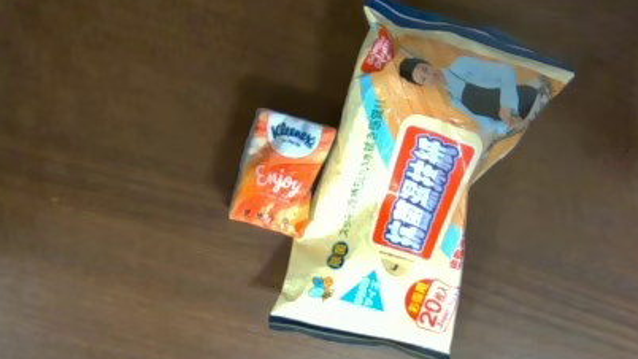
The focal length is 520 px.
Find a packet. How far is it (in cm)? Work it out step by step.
Pixel: (454, 88)
Opposite edges: (376, 342), (472, 28)
Size in pixels = sqrt((472 - 376)^2 + (342 - 28)^2) = 328 px
True size ≈ 20.9 cm
Depth = focal length * true size / size in pixels = 520 * 20.9 / 328 = 33.1 cm
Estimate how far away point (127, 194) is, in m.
0.354
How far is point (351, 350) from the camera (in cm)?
39.0
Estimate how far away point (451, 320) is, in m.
0.357
